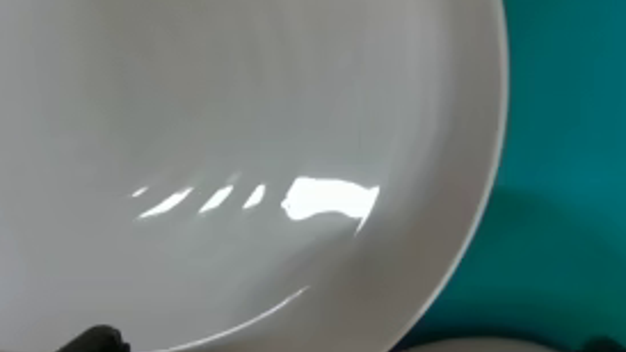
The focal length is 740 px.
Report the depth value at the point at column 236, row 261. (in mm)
184mm.
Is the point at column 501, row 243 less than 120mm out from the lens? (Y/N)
N.
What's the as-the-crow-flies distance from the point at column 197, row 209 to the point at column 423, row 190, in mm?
53mm.
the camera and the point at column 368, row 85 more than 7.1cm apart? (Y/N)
Y.
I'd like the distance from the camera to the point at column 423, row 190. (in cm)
16.8cm.
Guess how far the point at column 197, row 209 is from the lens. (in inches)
6.9in.
